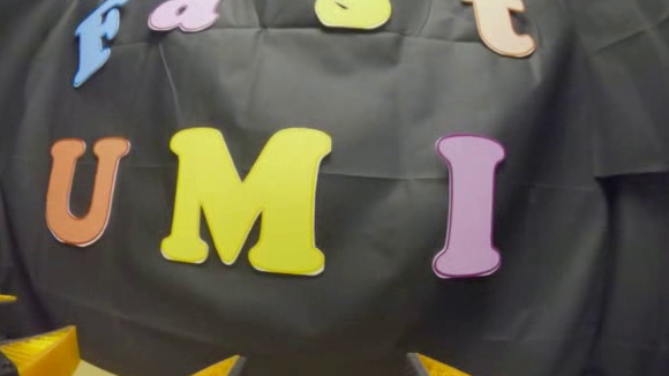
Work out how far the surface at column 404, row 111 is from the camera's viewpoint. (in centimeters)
74.9
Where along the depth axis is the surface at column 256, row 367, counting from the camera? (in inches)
25.9
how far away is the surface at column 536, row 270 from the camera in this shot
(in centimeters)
72.2
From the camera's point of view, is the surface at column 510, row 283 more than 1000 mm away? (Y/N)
N
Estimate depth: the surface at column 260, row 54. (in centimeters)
79.9
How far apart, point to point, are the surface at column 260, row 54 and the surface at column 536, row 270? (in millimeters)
865
